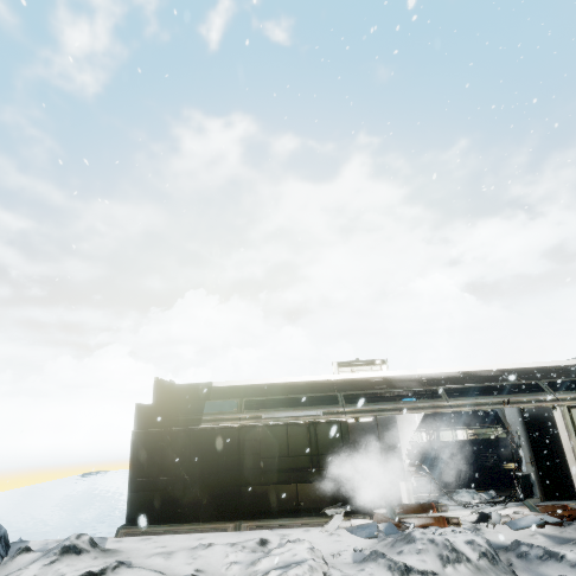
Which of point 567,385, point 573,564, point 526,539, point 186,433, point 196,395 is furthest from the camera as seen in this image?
point 567,385

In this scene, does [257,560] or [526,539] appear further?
[526,539]

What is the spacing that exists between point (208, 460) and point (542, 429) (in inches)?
428

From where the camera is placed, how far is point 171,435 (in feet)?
40.4

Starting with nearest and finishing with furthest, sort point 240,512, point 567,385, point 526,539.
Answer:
point 526,539 → point 240,512 → point 567,385

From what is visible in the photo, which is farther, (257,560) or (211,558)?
(211,558)

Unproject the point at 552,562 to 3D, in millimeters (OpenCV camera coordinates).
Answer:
(5376, 5682, 7947)

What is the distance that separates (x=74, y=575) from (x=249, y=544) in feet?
12.8

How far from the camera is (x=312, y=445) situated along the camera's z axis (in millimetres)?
12267

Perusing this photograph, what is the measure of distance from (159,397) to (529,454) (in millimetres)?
13089

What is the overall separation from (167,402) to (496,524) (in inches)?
447

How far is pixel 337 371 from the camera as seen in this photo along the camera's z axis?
18.8m

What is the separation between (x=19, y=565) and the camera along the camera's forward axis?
27.3ft

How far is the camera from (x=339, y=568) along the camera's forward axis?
793 centimetres

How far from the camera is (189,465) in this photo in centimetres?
1201

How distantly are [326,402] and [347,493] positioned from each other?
7.31 metres

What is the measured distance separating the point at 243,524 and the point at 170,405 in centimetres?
484

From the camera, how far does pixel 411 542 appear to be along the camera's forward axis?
833 centimetres

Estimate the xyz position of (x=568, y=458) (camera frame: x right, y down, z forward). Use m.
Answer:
(8.78, 5.48, 12.35)

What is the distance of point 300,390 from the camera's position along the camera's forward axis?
1515 cm

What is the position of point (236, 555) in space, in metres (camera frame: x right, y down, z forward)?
(-1.24, 6.33, 8.70)

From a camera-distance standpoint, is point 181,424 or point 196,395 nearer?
point 181,424

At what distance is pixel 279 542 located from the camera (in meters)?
9.78
